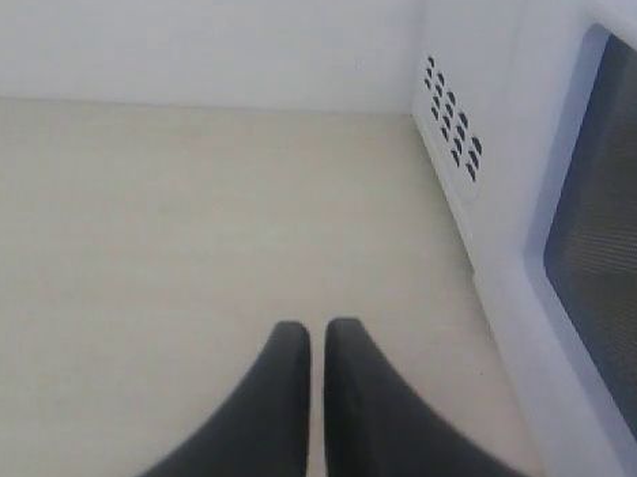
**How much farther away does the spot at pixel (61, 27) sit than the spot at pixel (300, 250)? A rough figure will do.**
10 centimeters

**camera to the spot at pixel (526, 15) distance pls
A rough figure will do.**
28 centimeters

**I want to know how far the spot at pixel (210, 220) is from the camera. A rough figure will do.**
36 centimeters

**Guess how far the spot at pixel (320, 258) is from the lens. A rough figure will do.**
34 centimeters

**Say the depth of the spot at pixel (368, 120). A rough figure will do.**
48 centimeters

